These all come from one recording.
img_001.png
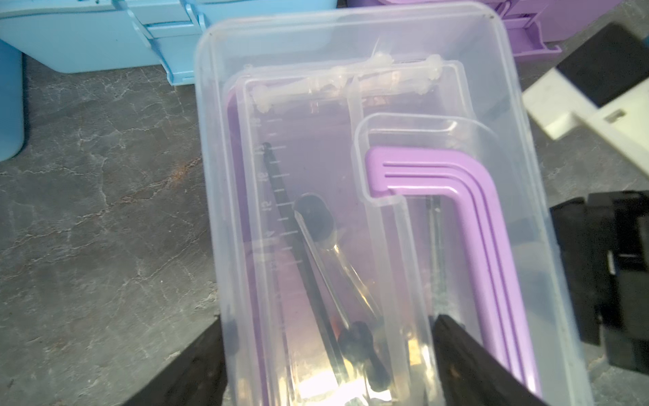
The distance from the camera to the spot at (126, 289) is 0.192 m.
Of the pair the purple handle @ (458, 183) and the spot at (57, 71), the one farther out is the spot at (57, 71).
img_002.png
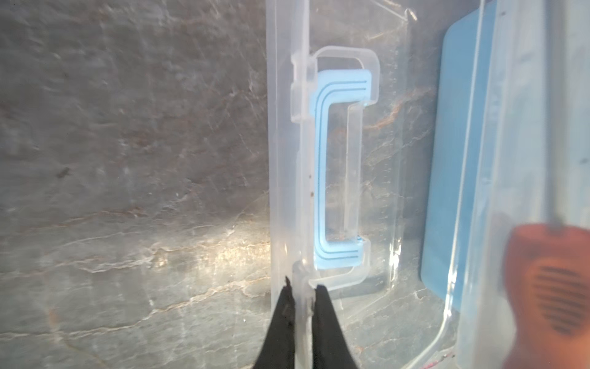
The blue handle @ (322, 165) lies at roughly 0.165 m from the camera.
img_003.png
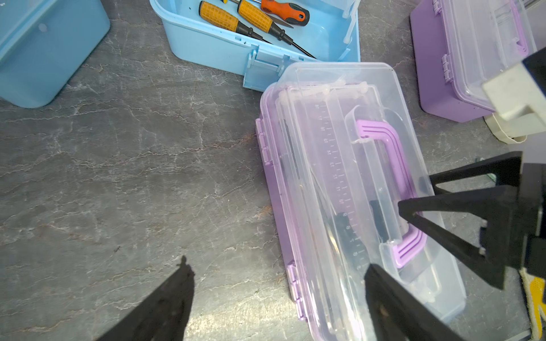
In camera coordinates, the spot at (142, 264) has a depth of 0.213 m.
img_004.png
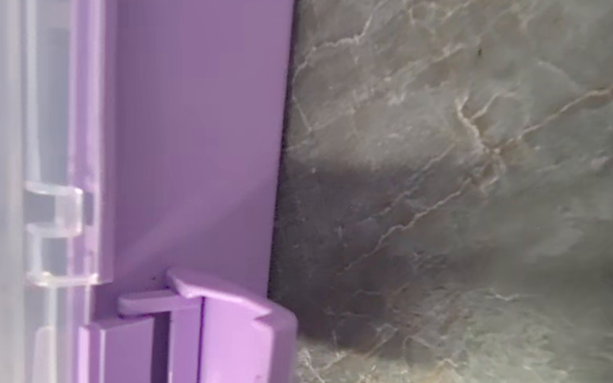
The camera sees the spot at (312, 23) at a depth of 0.167 m.
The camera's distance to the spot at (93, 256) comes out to 0.108 m.
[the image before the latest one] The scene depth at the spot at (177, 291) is 0.080 m.
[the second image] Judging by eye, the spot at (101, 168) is 0.119 m from the camera.
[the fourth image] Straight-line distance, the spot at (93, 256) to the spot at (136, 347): 0.021 m.
